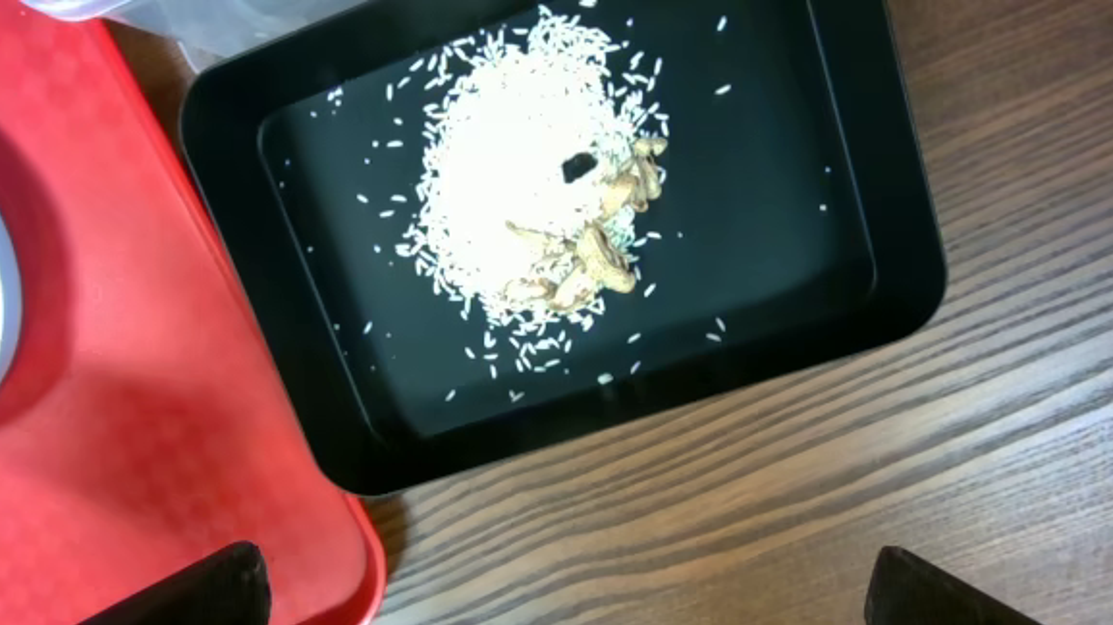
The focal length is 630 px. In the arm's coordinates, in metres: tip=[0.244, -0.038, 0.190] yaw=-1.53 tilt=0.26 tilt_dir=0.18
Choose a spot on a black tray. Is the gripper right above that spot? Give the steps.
Black tray: at (793, 209)
Spot straight below the gripper: (585, 348)
Gap right in the picture ≈ 0.091 m
Gap up in the picture ≈ 0.063 m
Picture right, in the arm's axes = (cos(yaw), sin(yaw)) = (cos(-1.53), sin(-1.53)) = (0.041, -0.999)
Picture up, in the arm's axes = (-sin(yaw), cos(yaw)) = (0.999, 0.041)
Move = gap right × picture right + gap up × picture up = 0.091 × (0.041, -0.999) + 0.063 × (0.999, 0.041) = (0.067, -0.088) m
Goal = tip + move = (0.244, -0.038) + (0.067, -0.088) = (0.311, -0.126) m
Length of the move = √(0.067² + (-0.088)²) = 0.111 m
Lined up (within 0.02 m)? 0.111 ≥ 0.02, so no
